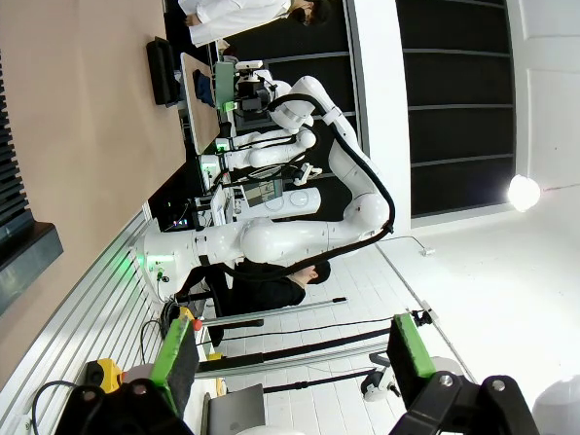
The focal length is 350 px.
> Of the two, the point at 7,178 and the point at 472,271, which is closest to the camera? Format: JSON
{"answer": "point at 7,178"}
> Of the two, the point at 30,126 and the point at 379,285, which is closest to the camera? Format: JSON
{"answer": "point at 30,126"}
> Of the two, the point at 136,118 and the point at 327,23, which is closest to the camera? Format: JSON
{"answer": "point at 136,118"}
> depth from camera for the point at 489,50
Use metres. Format: JSON
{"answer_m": 4.71}
> What is the direct line distance between the point at 30,126 and the point at 472,271, in metres? Format: JSON
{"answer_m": 4.78}
> how far away is the point at 7,178 from the point at 489,50
Use metres. Format: JSON
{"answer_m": 6.34}
